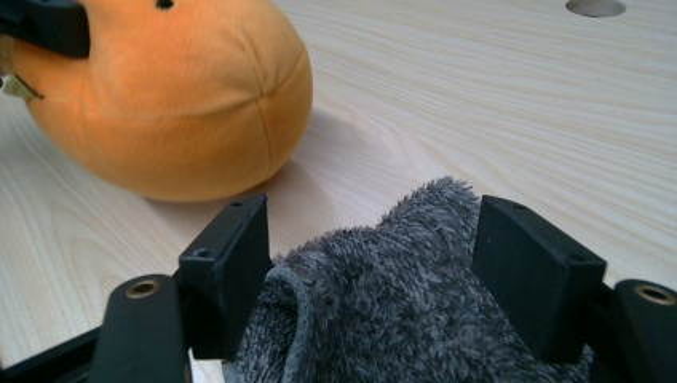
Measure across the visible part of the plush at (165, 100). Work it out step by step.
Actual span ≈ 13.5 cm
Endpoints: (27, 100), (310, 100)
Span in the image = 310 - 27 = 283 px
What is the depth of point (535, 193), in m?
0.191
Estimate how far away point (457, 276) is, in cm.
13.7
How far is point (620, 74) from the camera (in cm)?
25.5
